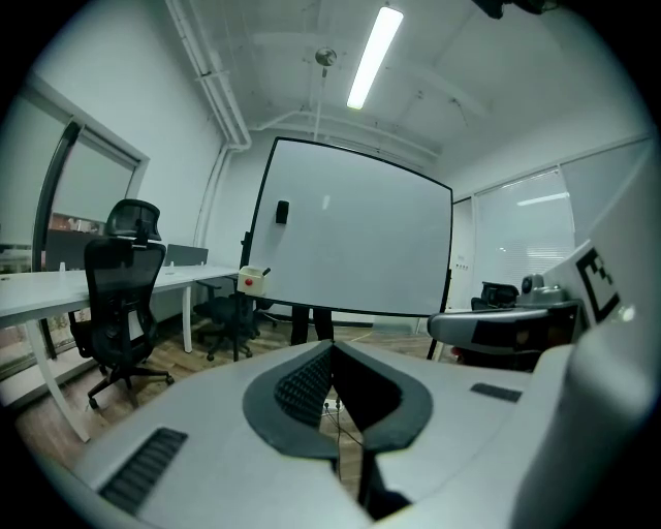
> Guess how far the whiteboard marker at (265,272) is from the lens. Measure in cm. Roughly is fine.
62 centimetres.
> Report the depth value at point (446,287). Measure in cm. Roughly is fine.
89 centimetres.
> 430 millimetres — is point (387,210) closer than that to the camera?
No.
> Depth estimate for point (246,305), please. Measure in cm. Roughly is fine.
140 centimetres.
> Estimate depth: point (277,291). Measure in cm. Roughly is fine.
74 centimetres.
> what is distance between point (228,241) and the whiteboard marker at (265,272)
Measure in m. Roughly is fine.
2.06 metres.
